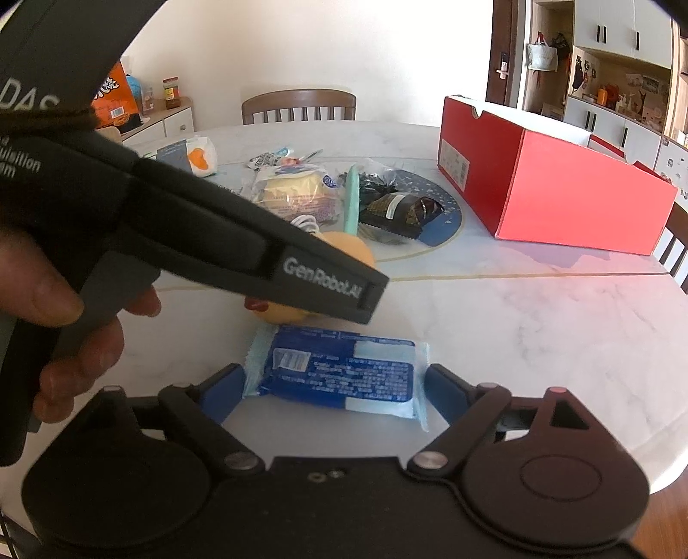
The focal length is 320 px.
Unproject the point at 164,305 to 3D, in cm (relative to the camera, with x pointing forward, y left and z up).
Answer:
(20.4, 12.1, -0.7)

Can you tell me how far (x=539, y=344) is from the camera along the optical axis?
0.177 metres

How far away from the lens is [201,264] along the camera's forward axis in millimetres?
60

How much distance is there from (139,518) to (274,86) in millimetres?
1395

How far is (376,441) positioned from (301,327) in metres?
0.065

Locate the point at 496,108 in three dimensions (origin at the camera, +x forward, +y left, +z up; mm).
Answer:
(356, -225, 262)

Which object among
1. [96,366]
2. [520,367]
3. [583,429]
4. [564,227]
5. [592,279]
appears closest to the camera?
[583,429]

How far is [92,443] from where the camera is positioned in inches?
1.94

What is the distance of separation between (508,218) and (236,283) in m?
0.268

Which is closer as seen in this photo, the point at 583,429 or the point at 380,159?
the point at 583,429

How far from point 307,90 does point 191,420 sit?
129.7cm

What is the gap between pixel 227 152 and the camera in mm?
478

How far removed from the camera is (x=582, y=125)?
1618mm

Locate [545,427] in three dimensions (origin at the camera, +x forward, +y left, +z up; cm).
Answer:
(5.9, -4.9, -3.1)

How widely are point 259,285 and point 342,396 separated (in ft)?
0.268

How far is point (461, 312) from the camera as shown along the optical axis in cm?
20.0

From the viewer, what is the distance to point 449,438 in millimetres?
64

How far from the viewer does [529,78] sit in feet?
6.846

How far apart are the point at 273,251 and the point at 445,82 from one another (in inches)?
56.83

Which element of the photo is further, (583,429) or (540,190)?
(540,190)

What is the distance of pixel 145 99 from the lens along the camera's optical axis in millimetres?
1009

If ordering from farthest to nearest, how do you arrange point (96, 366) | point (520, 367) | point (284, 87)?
point (284, 87) > point (520, 367) > point (96, 366)

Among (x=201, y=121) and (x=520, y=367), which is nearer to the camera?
(x=520, y=367)
